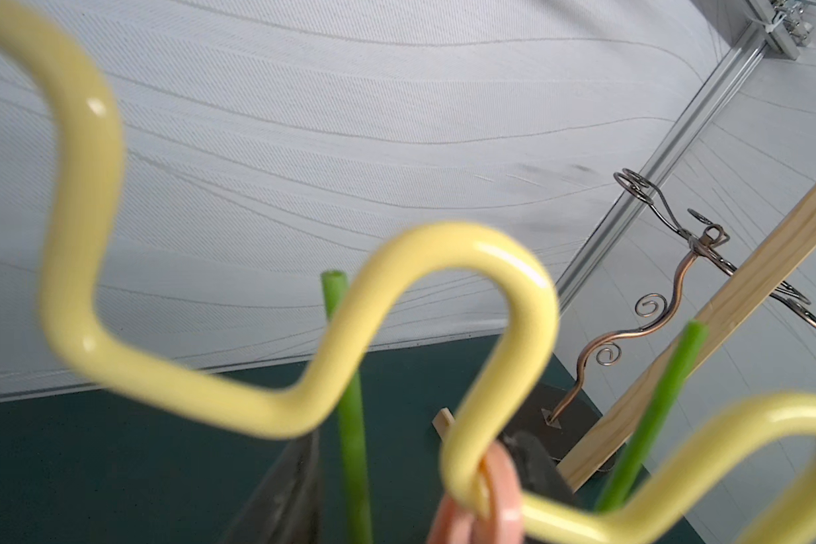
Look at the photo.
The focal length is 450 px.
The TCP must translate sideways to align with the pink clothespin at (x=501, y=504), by 1.3 centimeters to the right.
